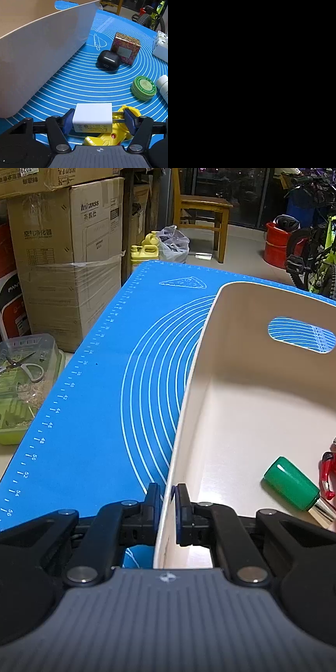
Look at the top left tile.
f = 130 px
Comparing the black earbud case near (109,60) with the bin near (17,59), the object at greater depth is the black earbud case.
Between the patterned box near (126,48) and the white charger block near (92,120), the one that lies farther from the camera is the patterned box.
